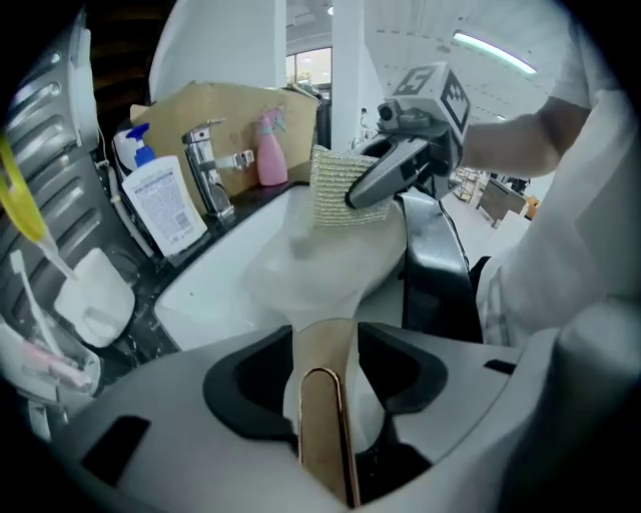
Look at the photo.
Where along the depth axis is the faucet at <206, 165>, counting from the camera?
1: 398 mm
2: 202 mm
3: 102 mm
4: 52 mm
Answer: 2
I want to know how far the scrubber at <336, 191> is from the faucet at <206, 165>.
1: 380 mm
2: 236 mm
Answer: 2
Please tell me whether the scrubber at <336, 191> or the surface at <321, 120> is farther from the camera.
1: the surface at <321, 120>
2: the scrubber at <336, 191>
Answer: 1
